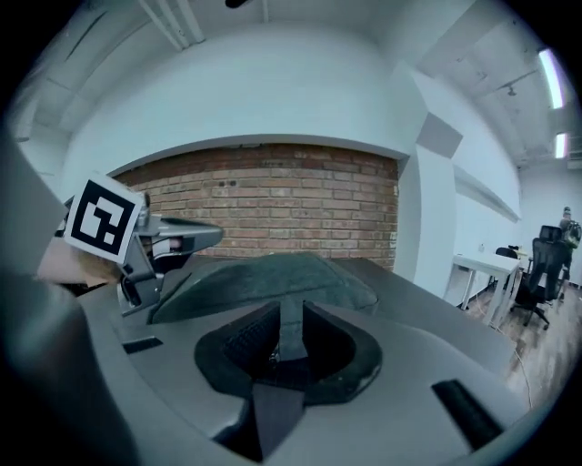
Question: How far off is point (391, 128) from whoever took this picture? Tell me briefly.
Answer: Roughly 60.6cm.

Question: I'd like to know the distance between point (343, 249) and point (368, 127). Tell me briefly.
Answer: About 73.1cm apart.

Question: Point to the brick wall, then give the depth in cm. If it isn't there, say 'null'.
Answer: (273, 205), 76.0cm

